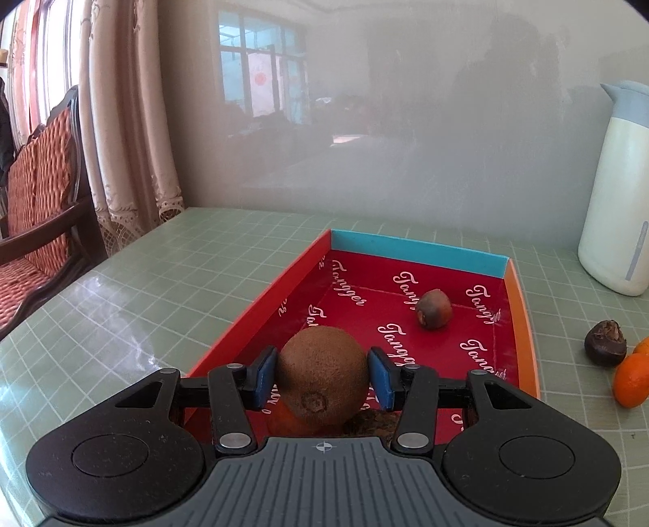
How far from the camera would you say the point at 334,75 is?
37.3cm

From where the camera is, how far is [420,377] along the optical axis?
0.304ft

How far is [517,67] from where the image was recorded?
265mm

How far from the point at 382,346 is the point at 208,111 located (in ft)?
1.696

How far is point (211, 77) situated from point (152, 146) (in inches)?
6.88

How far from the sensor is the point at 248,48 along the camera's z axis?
0.386 meters

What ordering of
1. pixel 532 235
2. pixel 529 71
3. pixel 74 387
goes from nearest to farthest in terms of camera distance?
pixel 74 387, pixel 529 71, pixel 532 235

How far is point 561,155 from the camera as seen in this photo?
0.980 ft

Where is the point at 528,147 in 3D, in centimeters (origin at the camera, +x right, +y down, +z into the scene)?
(28.0, -18.4, 31.8)

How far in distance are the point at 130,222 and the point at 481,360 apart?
0.620m

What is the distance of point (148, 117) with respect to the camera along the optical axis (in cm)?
44.6

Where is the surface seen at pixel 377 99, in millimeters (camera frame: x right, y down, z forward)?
(74, -259, 372)

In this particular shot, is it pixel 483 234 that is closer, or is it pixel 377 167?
pixel 483 234

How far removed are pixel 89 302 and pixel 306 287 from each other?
27.4cm

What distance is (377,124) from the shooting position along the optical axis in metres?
0.392

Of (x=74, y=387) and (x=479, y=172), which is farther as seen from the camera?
(x=479, y=172)

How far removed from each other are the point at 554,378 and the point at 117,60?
2.586 ft

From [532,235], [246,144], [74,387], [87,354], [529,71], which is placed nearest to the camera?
[74,387]

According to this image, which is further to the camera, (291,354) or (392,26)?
(392,26)

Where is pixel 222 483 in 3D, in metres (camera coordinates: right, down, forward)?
(-0.019, 0.039, 0.046)

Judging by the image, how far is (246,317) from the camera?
17.4cm

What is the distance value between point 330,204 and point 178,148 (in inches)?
14.02

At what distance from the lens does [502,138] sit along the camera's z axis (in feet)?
1.079
